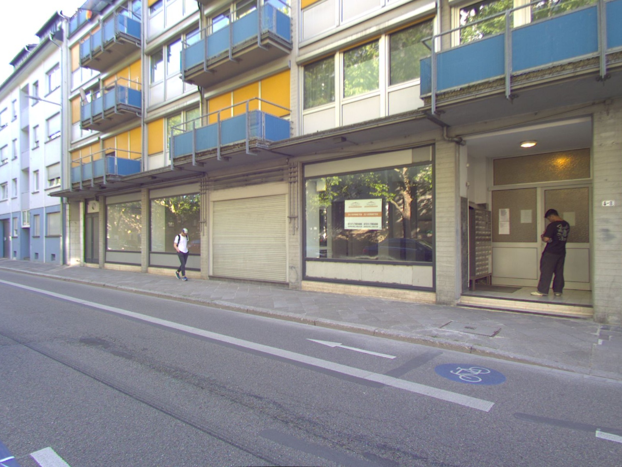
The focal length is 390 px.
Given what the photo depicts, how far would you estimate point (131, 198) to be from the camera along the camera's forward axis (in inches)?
637

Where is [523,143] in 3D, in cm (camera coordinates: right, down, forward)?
(433, -180, 830)

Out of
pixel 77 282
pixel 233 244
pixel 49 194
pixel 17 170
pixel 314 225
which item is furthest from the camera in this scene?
pixel 17 170

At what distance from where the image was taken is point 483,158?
32.2 feet

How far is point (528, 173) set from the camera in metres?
9.41

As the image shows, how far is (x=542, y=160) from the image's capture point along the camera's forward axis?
9.28 meters

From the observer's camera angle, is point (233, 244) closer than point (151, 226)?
Yes

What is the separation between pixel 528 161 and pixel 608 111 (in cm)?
285

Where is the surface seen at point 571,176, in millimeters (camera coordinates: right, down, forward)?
(5698, -1229, 8981)

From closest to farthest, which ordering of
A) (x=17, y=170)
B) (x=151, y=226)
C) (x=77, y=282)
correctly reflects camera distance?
(x=77, y=282) → (x=151, y=226) → (x=17, y=170)

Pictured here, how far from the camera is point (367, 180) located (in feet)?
35.0

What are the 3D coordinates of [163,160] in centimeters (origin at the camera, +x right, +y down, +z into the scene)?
(-577, -276, 1471)

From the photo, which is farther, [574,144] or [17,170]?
[17,170]

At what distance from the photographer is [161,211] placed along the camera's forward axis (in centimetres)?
1575

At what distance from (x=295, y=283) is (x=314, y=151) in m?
3.44

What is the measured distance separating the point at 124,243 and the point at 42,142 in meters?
10.4

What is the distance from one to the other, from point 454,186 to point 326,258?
351 centimetres

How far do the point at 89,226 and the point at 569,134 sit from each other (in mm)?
19494

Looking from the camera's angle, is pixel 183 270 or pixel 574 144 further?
pixel 183 270

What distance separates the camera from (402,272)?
8.76 metres

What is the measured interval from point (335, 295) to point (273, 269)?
2.29m

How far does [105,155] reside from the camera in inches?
700

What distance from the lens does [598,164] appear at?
24.1 feet
